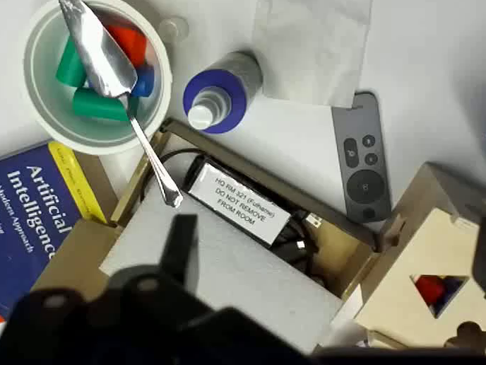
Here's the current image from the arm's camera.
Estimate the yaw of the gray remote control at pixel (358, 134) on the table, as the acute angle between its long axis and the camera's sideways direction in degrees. 78
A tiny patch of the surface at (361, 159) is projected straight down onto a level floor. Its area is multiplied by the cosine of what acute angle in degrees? 1
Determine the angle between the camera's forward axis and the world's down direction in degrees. 21
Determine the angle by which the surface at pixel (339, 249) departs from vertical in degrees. 87
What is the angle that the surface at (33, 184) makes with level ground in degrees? 1
